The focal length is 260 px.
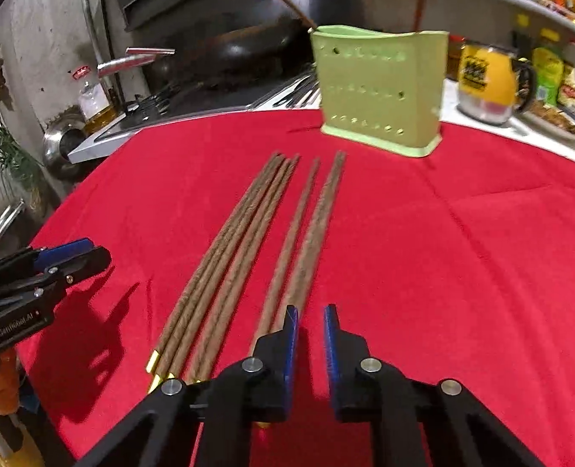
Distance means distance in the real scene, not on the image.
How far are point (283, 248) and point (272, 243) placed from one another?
0.046 ft

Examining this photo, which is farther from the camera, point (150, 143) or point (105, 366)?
point (150, 143)

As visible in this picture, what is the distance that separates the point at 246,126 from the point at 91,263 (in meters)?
0.299

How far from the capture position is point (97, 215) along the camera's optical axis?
29.7 cm

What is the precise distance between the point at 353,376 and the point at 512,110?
45.3cm

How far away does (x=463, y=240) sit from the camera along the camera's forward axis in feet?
0.530

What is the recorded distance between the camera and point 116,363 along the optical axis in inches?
5.66

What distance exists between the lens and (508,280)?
0.130 metres

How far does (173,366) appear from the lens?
0.437 ft

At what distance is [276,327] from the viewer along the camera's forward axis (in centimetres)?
14.3

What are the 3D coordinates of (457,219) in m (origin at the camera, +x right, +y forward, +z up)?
(0.133, 0.175, 0.013)

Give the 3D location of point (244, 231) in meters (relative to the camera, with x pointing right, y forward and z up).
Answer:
(-0.034, 0.208, 0.002)

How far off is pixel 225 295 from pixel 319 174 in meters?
0.146

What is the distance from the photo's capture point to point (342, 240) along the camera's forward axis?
18.4 cm

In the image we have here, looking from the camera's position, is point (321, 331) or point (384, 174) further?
point (384, 174)

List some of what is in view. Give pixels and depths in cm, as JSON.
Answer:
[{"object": "chopsticks", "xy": [261, 229], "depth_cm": 20.2}, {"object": "green holder", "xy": [379, 94], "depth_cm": 22.5}]

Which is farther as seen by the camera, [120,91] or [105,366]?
[120,91]

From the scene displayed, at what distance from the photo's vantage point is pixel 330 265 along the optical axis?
17.1cm
